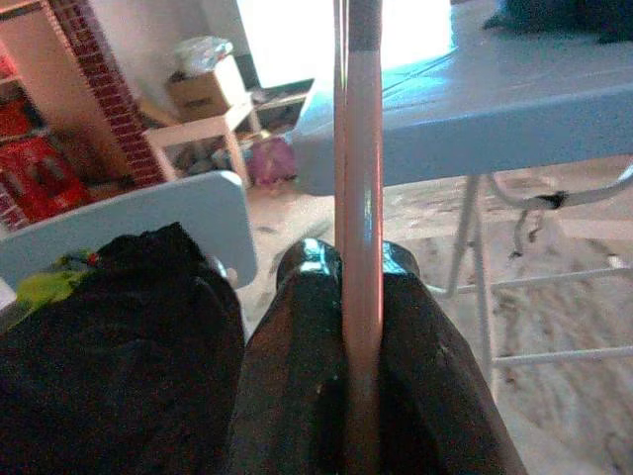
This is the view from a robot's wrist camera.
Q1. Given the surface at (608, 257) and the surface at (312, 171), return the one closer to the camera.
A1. surface at (312, 171)

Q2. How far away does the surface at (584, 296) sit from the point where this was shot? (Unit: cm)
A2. 102

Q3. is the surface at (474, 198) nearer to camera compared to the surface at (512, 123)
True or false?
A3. False.

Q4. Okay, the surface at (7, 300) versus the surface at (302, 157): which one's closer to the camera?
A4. surface at (302, 157)

